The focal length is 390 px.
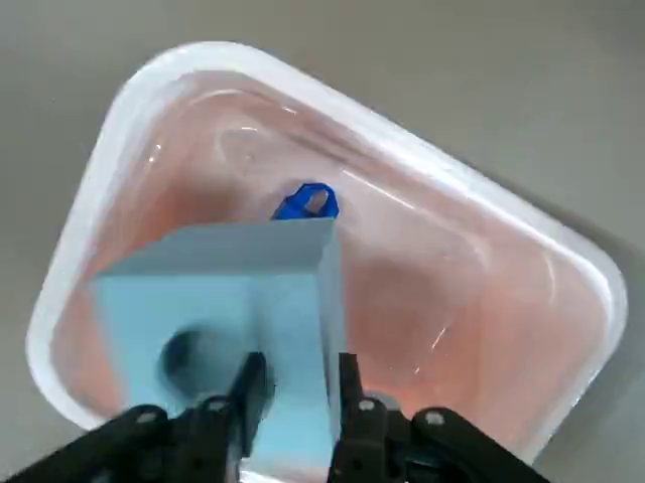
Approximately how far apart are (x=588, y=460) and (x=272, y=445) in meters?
0.496

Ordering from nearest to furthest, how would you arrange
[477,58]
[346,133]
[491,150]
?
[346,133], [477,58], [491,150]

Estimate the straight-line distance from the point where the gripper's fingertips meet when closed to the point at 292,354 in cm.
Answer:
1.9

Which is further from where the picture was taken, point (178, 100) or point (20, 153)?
point (20, 153)

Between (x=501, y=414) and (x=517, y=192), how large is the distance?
0.667ft

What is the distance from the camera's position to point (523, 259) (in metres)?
0.351

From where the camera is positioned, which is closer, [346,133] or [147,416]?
[147,416]

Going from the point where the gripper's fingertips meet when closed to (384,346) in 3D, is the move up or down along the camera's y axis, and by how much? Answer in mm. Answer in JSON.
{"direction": "down", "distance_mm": 50}

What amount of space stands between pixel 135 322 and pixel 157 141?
0.125 meters

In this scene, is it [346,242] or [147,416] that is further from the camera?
[346,242]

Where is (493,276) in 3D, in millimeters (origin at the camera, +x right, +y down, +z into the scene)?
(164, 28, 378)

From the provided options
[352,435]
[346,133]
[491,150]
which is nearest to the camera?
[352,435]

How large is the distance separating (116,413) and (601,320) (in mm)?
332

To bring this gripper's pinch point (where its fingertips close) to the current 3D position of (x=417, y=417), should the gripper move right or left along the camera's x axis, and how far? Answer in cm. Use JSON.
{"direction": "right", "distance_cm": 3.3}

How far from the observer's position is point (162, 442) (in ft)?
0.333

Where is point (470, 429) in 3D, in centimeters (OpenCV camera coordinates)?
(3.7, 4.6, 9.8)

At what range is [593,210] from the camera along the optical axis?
383mm

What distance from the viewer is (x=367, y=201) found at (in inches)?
13.98

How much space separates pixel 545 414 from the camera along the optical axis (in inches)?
12.10

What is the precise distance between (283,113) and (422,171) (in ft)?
0.539

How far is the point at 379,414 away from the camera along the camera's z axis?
10.5 cm

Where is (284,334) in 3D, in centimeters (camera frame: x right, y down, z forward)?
(-1.4, 3.1, 14.0)

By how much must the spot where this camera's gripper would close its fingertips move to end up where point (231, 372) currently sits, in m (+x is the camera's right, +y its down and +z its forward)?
(-0.027, -0.003, -0.010)

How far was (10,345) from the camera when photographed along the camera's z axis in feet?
1.197

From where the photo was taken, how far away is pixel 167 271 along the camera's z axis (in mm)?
142

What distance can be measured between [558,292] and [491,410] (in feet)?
0.404

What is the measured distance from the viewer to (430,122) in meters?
0.346
